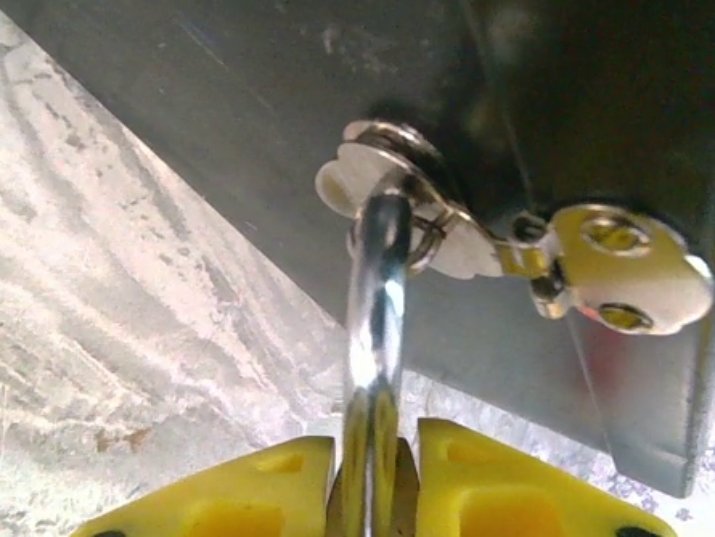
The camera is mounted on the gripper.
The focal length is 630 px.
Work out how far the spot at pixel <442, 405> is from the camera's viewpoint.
24.1 cm
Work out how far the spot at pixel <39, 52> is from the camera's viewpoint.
8.4 cm
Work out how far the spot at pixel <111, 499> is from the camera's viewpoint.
12.0 cm
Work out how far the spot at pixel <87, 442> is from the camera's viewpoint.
11.2 cm
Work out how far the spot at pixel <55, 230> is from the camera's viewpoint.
9.5 cm
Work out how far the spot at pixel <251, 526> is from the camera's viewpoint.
7.1 cm
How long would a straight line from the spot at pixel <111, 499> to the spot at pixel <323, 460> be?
5.9 cm
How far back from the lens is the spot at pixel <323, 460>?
8.2 cm
